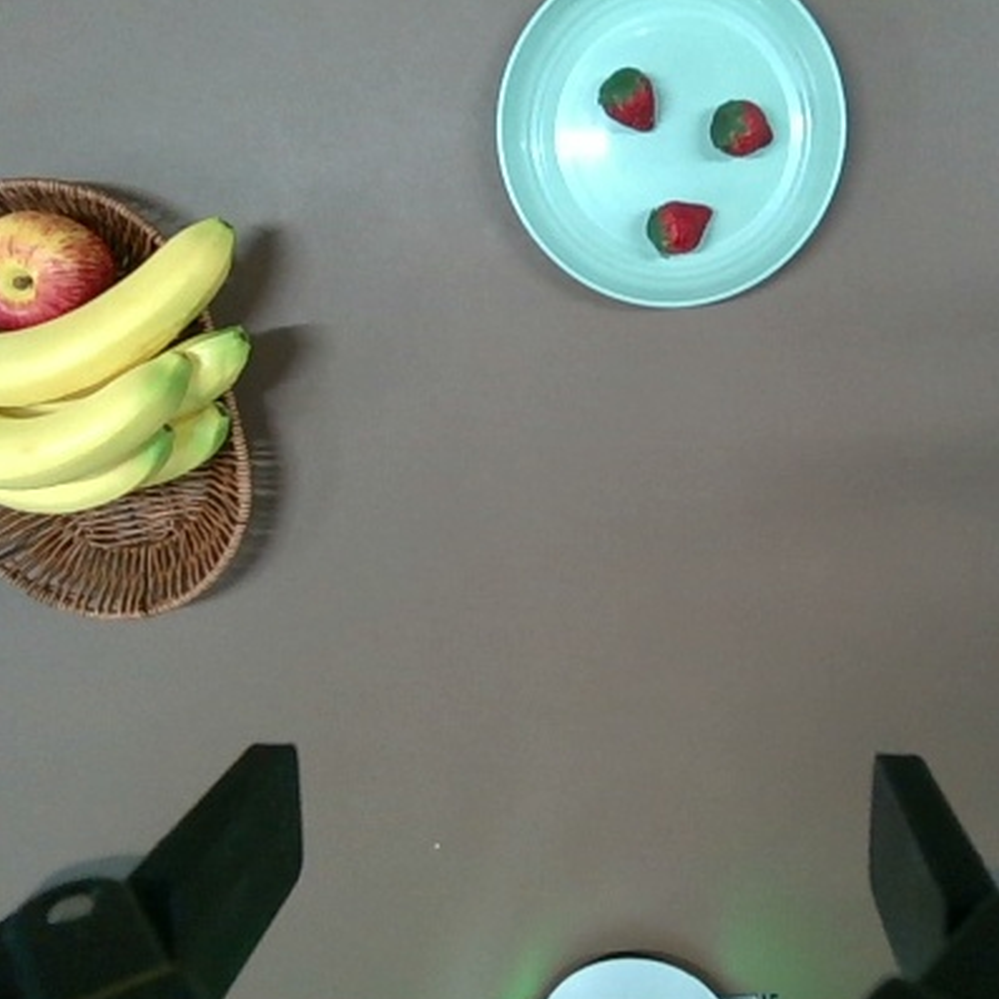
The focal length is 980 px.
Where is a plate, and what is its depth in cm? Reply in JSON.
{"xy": [686, 13], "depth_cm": 55.6}
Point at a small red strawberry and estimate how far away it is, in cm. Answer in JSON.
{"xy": [676, 227], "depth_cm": 56.0}
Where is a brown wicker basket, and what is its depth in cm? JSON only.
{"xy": [134, 555], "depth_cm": 64.2}
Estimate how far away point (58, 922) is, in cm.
10.1
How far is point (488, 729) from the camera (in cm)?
67.4
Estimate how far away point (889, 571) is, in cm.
63.4
